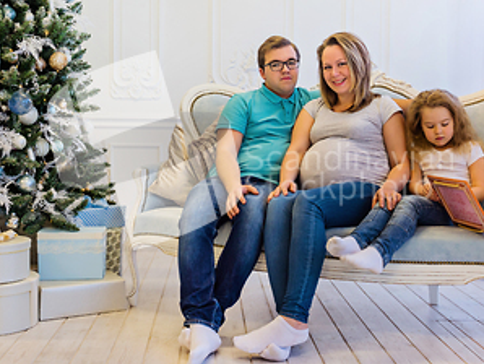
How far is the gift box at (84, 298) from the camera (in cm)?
218.0
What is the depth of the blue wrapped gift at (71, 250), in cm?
220.9
